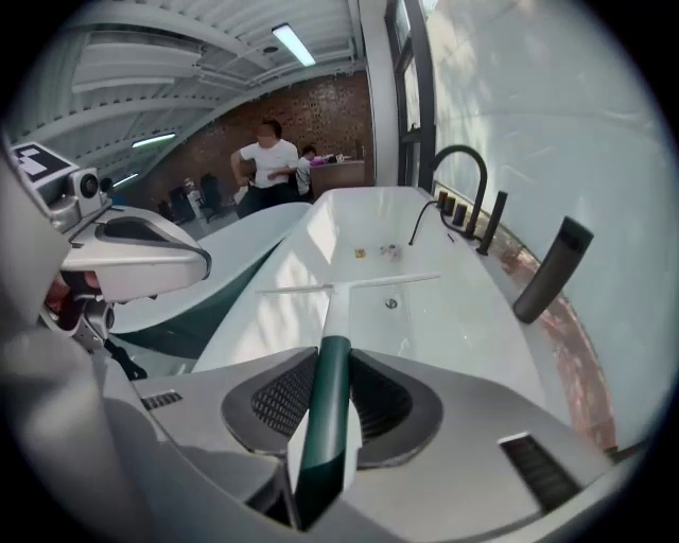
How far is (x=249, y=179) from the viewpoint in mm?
1318

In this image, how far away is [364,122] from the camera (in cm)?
231.5

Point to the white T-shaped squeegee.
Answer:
(324,419)

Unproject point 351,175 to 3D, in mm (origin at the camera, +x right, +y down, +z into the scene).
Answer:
(90, -726, 1139)

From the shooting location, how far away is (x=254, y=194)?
1344 mm

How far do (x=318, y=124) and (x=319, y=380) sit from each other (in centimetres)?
368.6

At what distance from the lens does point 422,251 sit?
0.752 metres

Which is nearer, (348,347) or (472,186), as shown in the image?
(348,347)

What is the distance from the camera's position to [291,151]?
1.285m

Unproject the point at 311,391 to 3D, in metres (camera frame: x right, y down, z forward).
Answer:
(-0.019, 0.082, 0.090)

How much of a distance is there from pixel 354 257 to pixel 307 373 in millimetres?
1089

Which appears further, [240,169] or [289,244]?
[240,169]

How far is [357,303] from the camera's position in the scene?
83.5 centimetres

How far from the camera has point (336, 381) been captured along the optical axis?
3.60 inches

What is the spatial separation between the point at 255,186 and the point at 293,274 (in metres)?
1.306

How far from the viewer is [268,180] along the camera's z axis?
1327 millimetres

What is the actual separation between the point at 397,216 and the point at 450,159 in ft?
1.708

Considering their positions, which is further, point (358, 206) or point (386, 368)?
point (358, 206)

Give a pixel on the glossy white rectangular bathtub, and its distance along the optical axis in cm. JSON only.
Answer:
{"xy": [456, 317], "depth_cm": 42.4}
